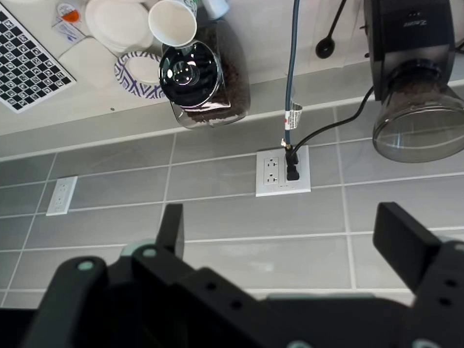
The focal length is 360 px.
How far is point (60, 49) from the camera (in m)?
0.88
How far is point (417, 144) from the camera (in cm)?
54.4
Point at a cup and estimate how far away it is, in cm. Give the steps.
Pixel: (174, 10)
Opposite edges: (148, 22), (196, 22)
Size in pixels = 196 - 148 = 48 px
Real size ≈ 9.0 cm
Depth = focal length × real size / size in pixels = 360 × 9.0 / 48 = 67.5 cm
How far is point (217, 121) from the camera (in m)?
0.80
